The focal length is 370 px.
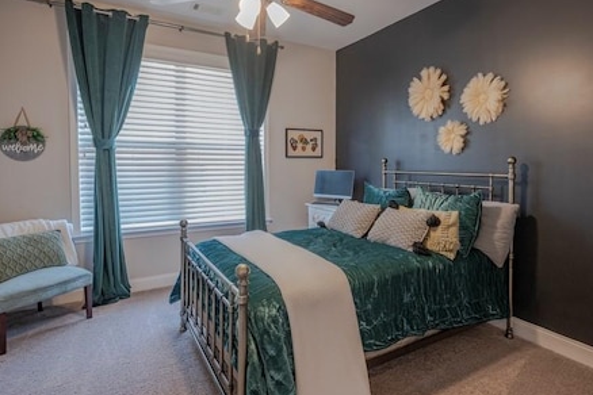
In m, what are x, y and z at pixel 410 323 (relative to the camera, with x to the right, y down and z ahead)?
(0.71, 0.77, 2.26)

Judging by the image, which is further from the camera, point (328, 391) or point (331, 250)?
point (331, 250)

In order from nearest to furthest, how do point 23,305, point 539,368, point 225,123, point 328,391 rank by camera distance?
point 328,391 → point 539,368 → point 23,305 → point 225,123

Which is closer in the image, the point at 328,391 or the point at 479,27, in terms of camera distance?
the point at 328,391

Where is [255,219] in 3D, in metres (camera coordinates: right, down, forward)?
(-0.44, 0.24, 4.28)

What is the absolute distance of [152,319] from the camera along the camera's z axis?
10.8 feet

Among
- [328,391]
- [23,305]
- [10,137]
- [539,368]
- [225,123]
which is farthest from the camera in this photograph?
[225,123]

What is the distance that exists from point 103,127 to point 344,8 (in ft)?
8.28

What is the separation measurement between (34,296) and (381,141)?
132 inches

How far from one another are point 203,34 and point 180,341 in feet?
9.98

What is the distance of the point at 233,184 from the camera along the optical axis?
4413 mm

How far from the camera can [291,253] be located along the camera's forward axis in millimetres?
2426

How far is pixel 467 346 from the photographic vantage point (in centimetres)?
264

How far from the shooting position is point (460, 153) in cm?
314

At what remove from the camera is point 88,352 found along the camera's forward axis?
281cm

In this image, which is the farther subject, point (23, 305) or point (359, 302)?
point (23, 305)

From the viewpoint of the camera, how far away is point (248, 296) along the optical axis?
5.75 feet

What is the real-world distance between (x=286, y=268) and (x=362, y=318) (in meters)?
0.50

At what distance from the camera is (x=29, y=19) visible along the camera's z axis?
338cm

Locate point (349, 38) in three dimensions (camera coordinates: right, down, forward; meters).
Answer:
(0.66, -1.95, 4.34)

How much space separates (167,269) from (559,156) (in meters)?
3.76

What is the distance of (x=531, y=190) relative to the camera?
2604 mm

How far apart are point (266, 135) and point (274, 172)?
0.46 metres
